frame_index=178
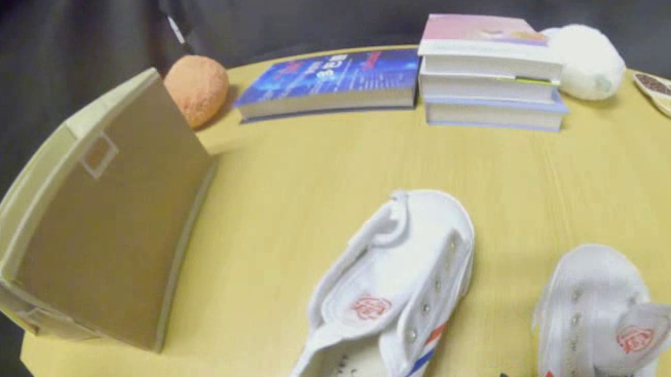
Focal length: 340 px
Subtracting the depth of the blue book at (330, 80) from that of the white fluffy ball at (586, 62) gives -0.140 metres.
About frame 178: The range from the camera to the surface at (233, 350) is 0.232 metres.
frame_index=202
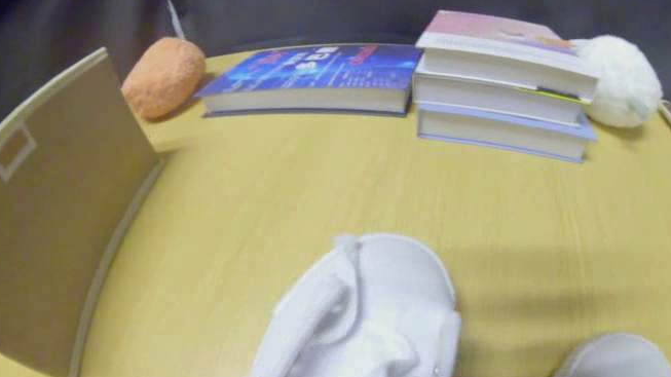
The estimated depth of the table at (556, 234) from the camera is 0.203 metres.
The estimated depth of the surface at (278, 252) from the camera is 0.229 metres.
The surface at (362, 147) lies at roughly 0.309 metres from the camera.
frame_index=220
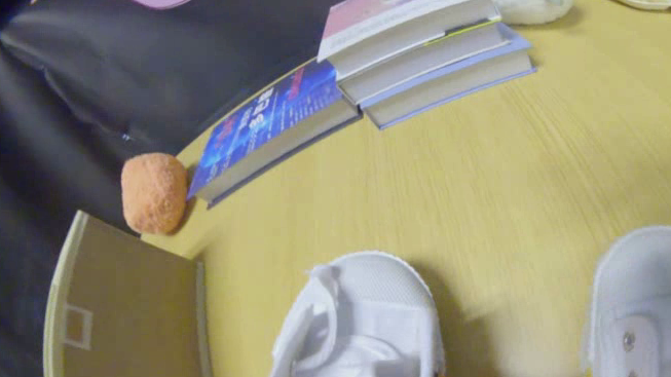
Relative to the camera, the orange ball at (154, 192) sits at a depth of 0.473 metres.
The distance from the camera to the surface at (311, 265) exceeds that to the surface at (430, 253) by 0.059 metres.
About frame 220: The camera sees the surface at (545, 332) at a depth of 0.139 metres.
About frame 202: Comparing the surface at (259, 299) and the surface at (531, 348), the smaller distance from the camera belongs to the surface at (531, 348).
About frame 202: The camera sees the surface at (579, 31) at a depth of 0.447 metres.
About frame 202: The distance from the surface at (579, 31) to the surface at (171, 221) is 0.706 metres.
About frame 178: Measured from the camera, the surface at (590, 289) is 0.152 metres away.
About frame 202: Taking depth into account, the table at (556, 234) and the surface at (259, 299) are 0.213 metres apart.
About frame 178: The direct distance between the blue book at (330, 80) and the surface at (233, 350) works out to 0.399 metres.
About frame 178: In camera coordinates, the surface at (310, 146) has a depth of 0.404 metres.
